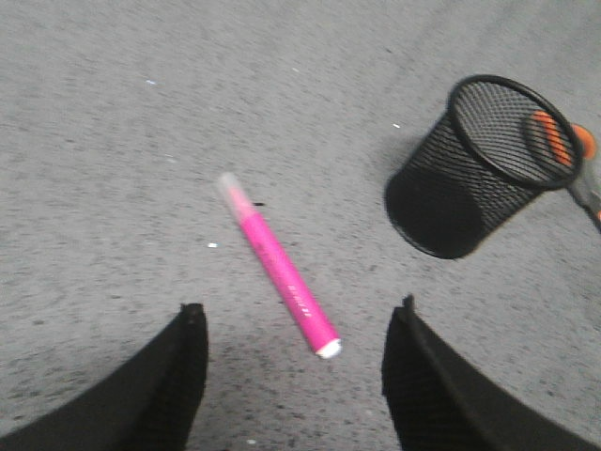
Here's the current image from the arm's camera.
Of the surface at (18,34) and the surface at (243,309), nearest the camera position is the surface at (243,309).
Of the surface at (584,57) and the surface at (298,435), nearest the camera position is the surface at (298,435).
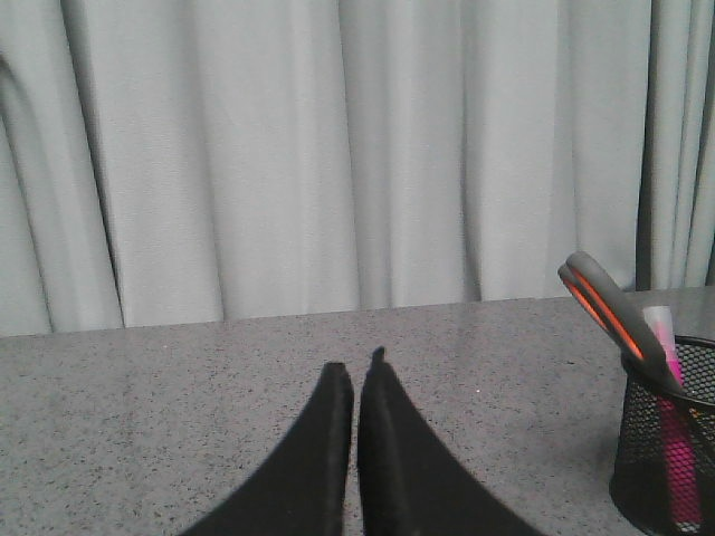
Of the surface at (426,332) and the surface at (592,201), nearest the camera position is the surface at (426,332).
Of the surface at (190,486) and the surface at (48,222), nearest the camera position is the surface at (190,486).
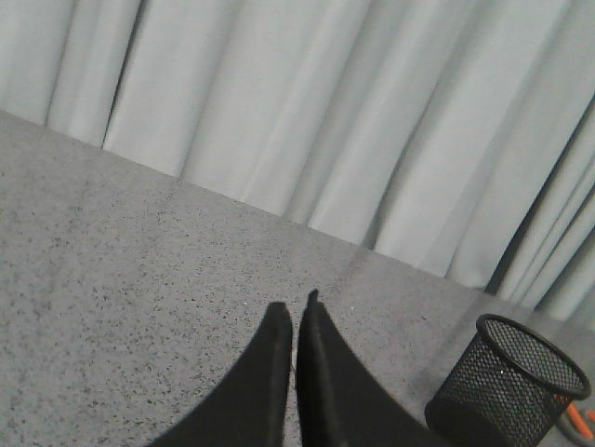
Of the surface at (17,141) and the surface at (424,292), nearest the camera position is the surface at (17,141).
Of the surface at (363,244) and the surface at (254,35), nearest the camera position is the surface at (254,35).
